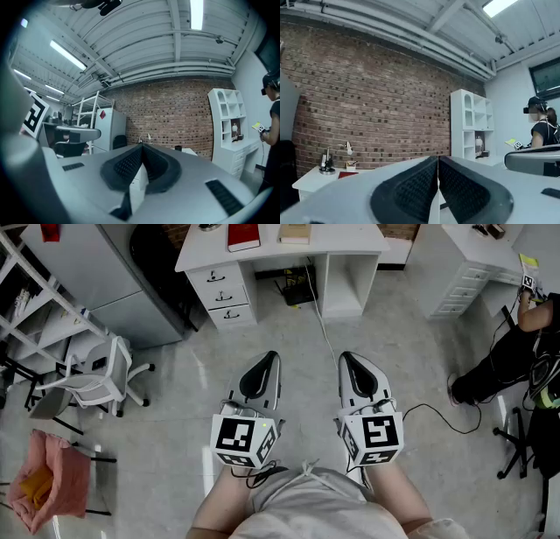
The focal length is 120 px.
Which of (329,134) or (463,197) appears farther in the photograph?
(329,134)

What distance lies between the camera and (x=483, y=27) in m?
1.473

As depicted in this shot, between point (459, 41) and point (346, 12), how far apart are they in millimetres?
1876

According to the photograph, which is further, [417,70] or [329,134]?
[417,70]

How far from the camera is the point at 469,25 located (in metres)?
1.503

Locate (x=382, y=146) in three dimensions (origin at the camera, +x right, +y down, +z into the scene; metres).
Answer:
(-0.454, 0.412, 1.379)

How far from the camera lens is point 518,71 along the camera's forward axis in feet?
6.171

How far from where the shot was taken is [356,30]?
1.374 m

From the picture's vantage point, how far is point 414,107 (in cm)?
166.1

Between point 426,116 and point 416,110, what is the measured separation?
184 millimetres

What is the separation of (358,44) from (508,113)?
2.947 meters

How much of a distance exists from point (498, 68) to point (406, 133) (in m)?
2.445

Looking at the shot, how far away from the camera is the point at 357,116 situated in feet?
4.253

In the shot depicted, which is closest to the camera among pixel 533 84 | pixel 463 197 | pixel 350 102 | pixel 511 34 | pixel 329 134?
pixel 463 197

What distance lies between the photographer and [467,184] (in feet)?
0.228

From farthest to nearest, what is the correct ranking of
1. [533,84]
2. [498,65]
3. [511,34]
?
1. [498,65]
2. [533,84]
3. [511,34]

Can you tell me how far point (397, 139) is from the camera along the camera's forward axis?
147.8 cm

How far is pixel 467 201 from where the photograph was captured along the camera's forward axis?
0.067 metres

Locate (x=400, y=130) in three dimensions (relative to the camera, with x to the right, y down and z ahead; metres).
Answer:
(-0.250, 0.235, 1.517)

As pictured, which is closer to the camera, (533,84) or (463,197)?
(463,197)

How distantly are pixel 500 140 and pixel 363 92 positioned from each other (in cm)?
263.5

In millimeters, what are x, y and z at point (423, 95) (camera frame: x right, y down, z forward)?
(44, -251, 1754)

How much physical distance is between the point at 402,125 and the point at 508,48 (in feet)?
8.364
